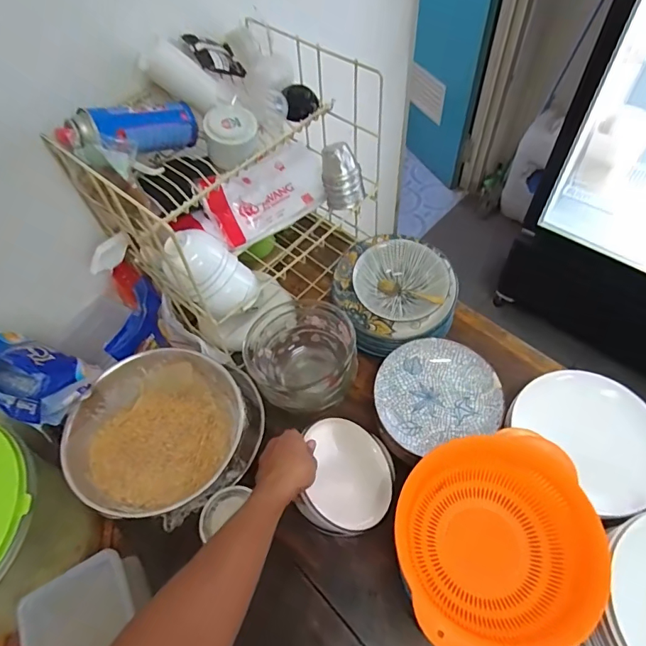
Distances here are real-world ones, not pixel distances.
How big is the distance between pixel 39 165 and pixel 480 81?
1.658m

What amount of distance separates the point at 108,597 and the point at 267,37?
91.9 centimetres

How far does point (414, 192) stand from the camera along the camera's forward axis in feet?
7.157

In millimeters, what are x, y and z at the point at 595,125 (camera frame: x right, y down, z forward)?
(757, -550, 1259)

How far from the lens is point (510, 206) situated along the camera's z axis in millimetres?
1905

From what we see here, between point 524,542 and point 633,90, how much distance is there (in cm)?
131.9

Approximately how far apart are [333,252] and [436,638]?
727 mm

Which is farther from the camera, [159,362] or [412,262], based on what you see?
[412,262]

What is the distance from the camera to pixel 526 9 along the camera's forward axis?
148.9 cm

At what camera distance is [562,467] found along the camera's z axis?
0.545 m

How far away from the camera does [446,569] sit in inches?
23.36

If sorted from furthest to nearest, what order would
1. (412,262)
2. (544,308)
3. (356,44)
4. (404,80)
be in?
(544,308) > (404,80) > (356,44) > (412,262)

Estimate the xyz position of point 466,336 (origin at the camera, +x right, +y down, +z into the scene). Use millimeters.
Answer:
(268, 25, 849)

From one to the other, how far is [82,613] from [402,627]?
17.47 inches

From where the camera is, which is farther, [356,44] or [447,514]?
[356,44]

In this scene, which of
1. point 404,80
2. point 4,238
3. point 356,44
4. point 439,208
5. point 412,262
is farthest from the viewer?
point 439,208

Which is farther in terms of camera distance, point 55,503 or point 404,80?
point 404,80

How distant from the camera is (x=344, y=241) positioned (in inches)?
40.06

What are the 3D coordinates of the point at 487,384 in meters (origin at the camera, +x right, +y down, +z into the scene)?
(0.267, 0.100, 0.735)

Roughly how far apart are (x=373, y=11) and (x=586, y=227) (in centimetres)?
89.3

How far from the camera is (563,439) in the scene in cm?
65.7

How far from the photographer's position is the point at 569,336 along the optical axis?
1.564 m

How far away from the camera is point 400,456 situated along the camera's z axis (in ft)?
2.380
